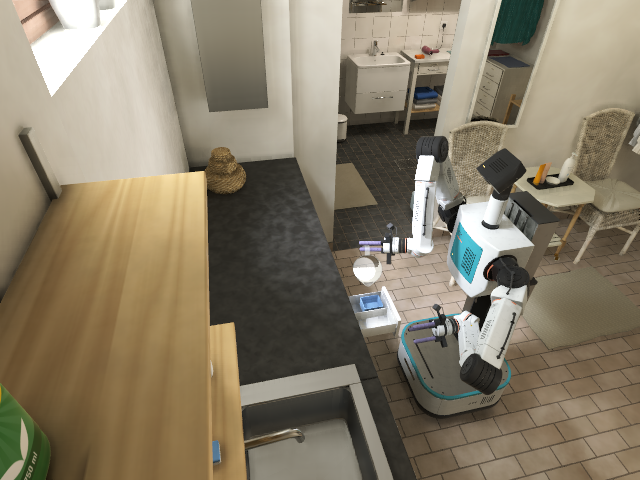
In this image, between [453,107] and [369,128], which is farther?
[369,128]

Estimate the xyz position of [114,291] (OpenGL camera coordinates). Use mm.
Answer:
(-228, -57, -449)

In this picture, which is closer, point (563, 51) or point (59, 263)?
point (59, 263)

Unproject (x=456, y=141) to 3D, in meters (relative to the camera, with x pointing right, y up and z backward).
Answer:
(0.919, 0.664, -2.731)

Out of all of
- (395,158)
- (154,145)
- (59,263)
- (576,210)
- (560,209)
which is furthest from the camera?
(395,158)

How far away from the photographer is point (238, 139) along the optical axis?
2329mm

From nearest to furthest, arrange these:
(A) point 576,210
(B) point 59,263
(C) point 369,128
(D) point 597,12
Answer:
1. (B) point 59,263
2. (D) point 597,12
3. (A) point 576,210
4. (C) point 369,128

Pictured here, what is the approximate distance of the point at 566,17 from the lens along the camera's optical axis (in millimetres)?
2446

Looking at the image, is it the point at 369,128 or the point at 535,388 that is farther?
the point at 369,128

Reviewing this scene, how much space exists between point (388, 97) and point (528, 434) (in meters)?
3.511

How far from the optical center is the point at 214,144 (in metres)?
2.316

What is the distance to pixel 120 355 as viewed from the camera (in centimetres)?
38.5

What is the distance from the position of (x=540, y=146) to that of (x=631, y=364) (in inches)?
62.12

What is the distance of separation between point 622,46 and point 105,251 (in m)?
3.364

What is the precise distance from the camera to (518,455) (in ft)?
6.663

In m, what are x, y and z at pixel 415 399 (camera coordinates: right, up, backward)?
(0.510, -0.852, -2.166)

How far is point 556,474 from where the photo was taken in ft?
6.445

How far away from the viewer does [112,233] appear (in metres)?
0.528

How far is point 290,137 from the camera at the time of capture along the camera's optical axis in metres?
2.393

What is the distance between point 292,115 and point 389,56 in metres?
2.767

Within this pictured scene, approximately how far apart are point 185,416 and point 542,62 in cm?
301.9

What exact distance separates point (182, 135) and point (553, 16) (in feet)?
7.462

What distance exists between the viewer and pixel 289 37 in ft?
6.733
